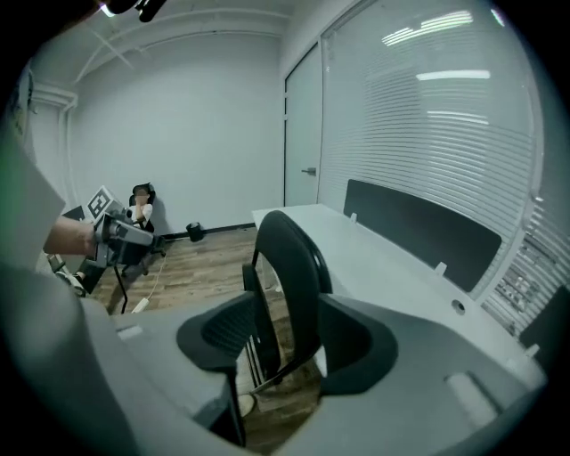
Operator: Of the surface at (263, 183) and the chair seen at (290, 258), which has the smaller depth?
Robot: chair seen at (290, 258)
